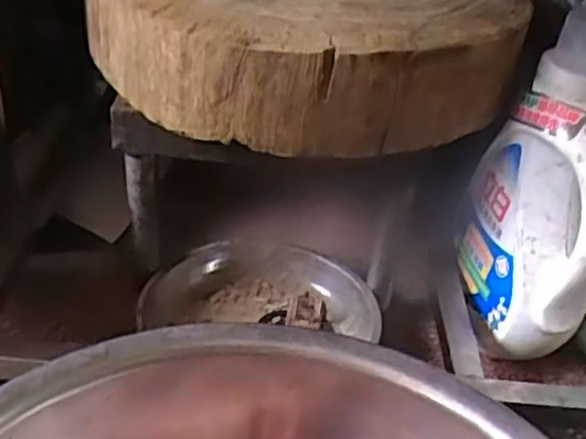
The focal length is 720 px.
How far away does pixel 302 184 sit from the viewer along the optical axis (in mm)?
776

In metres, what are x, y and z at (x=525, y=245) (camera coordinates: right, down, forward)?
(0.197, 0.022, 0.606)

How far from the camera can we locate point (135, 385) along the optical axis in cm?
48.0

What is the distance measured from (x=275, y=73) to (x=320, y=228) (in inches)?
14.61

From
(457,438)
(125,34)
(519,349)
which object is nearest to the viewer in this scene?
(457,438)

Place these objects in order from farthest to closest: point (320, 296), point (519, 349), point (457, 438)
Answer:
1. point (320, 296)
2. point (519, 349)
3. point (457, 438)

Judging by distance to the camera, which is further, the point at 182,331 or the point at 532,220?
the point at 532,220

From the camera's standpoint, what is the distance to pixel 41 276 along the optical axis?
71.3 cm

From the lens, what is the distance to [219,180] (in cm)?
76.1

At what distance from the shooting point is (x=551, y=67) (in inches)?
22.94

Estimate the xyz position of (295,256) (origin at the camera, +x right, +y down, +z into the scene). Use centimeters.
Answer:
(0.2, 3.8, 74.1)

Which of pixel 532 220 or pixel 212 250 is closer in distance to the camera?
pixel 532 220

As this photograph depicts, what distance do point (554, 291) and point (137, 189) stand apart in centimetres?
36.1

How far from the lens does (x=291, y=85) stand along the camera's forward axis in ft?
1.656

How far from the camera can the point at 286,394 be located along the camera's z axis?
50.8 centimetres

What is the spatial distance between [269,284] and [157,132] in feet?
0.721

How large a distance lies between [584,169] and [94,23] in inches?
16.53

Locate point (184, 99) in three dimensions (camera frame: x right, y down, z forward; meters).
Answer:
(-0.078, -0.086, 0.531)

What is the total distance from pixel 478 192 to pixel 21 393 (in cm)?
43.6

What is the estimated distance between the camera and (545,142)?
0.582 m

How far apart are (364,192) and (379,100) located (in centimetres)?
27.7

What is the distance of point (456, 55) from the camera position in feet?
1.792

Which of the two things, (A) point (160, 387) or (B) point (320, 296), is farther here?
(B) point (320, 296)
